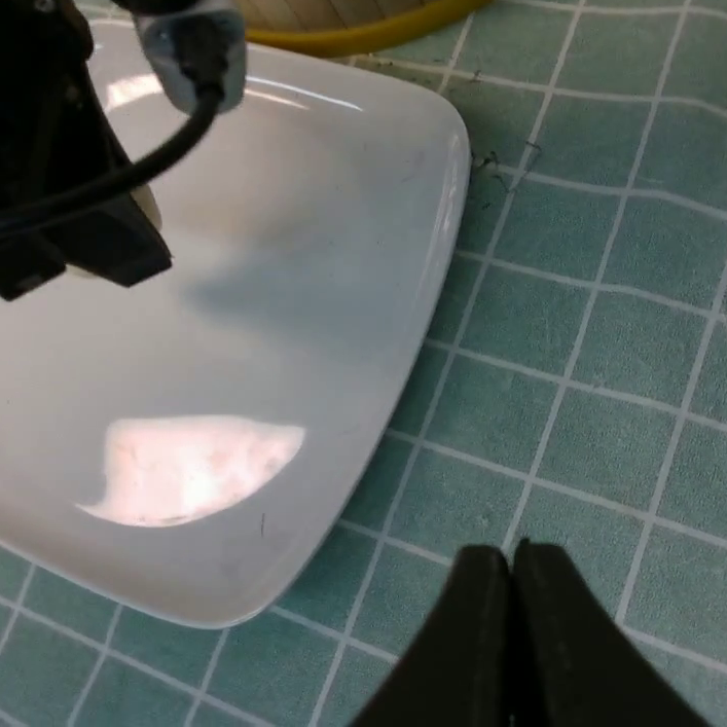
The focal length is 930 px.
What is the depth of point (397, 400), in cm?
34.9
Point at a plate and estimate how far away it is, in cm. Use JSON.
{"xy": [262, 295], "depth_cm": 39.7}
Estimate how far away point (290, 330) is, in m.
0.388
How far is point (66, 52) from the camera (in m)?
0.285
